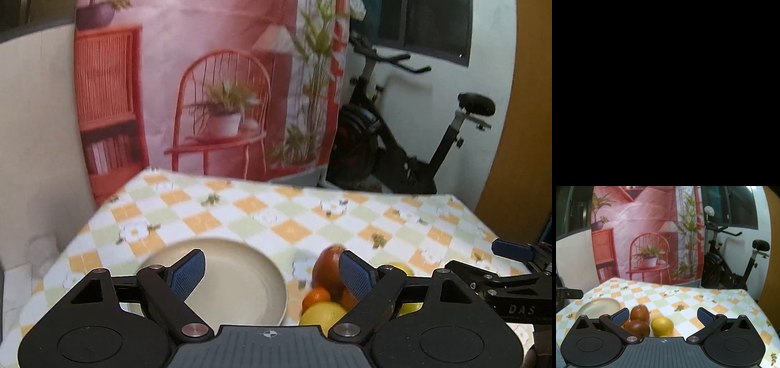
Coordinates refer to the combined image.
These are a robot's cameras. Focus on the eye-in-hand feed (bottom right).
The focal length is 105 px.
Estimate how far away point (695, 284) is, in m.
1.373
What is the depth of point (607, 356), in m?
0.038
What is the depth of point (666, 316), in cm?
34.5
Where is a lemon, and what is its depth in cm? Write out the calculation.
Location: (662, 326)
Edge pixels: (650, 326), (674, 326)
Size in pixels = 674 - 650 = 24 px
Actual size: about 5.9 cm
Depth = focal length * actual size / size in pixels = 105 * 5.9 / 24 = 25.8 cm
